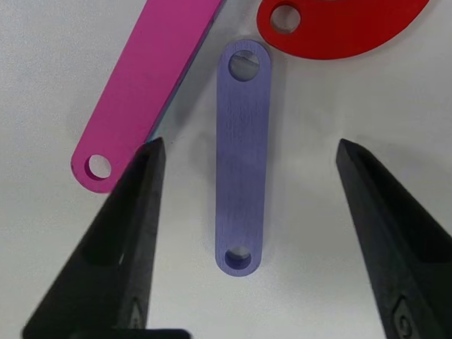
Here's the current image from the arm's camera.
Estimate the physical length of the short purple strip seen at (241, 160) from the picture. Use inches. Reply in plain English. About 3.5 inches.
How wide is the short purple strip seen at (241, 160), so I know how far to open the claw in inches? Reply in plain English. Something like 0.7 inches.
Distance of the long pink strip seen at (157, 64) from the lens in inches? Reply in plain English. I'd say 4.7 inches.
